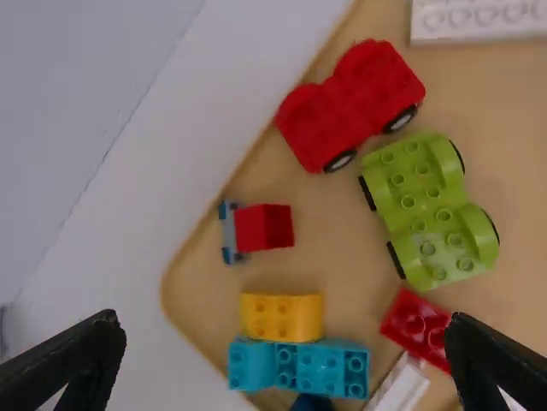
[INFO] foreground pick, point (x=114, y=134) vs the red block at (x=416, y=329): the red block at (x=416, y=329)
[INFO] foreground pick, the yellow block at (x=282, y=318) vs point (x=451, y=250): point (x=451, y=250)
[INFO] foreground pick, point (x=169, y=186) vs the teal block at (x=299, y=369): the teal block at (x=299, y=369)
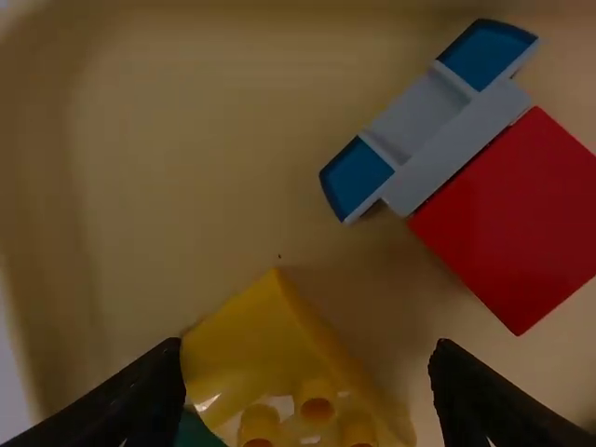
[INFO] foreground pick, point (x=422, y=213) vs point (x=386, y=352): point (x=422, y=213)
